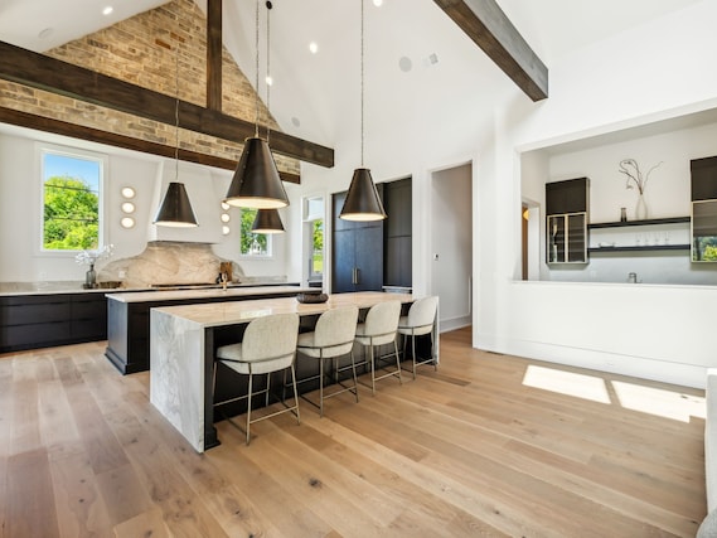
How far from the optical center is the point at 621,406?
2.99m

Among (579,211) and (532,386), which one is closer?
(532,386)

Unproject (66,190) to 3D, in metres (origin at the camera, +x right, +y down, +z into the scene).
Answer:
(-4.78, -1.28, 5.85)

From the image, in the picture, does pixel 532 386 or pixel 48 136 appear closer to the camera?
pixel 532 386

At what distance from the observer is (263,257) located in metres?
8.37

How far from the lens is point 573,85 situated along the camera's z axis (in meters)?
4.10

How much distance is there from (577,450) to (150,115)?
5.68 m

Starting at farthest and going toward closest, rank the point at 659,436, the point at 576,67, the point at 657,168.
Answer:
the point at 657,168 → the point at 576,67 → the point at 659,436

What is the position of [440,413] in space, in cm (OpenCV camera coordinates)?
(66, 117, 286)

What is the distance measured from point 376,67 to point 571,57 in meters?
2.71

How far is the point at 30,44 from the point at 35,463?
498 cm

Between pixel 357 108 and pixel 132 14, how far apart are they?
3.86m

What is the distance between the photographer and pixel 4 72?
369 centimetres

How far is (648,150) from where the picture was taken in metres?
5.21

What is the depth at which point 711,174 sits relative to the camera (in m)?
4.55

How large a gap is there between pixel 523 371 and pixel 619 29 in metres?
3.79

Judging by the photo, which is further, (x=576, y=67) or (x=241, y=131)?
(x=241, y=131)

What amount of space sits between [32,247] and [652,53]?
840 cm

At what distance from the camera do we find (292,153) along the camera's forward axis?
6.49m

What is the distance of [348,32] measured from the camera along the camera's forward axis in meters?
5.30

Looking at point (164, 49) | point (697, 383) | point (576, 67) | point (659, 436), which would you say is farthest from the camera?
point (164, 49)

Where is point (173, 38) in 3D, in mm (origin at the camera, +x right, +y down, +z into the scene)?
(-3323, -4135, 6402)

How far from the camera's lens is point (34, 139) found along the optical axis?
5.45 m
